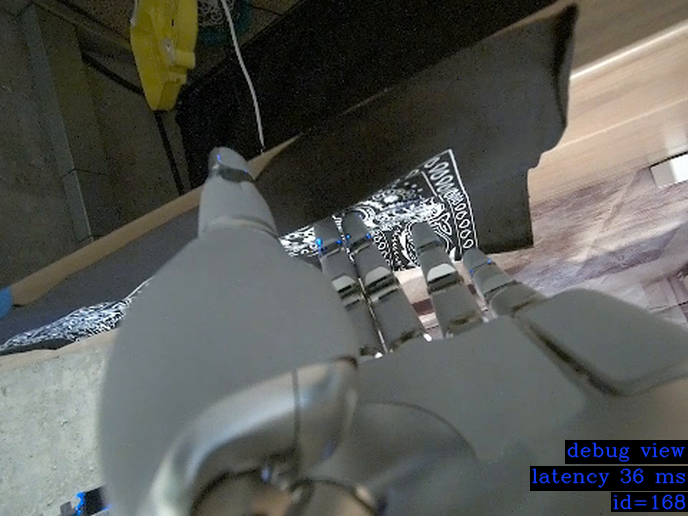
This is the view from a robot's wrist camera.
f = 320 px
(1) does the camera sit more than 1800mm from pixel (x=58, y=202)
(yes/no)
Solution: No
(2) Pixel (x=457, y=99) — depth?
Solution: Around 117mm
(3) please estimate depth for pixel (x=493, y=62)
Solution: Around 106mm
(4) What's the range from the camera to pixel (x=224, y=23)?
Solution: Around 994mm
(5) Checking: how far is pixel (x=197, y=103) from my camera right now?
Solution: Around 1112mm
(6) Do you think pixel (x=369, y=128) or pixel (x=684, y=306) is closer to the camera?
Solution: Pixel (x=369, y=128)
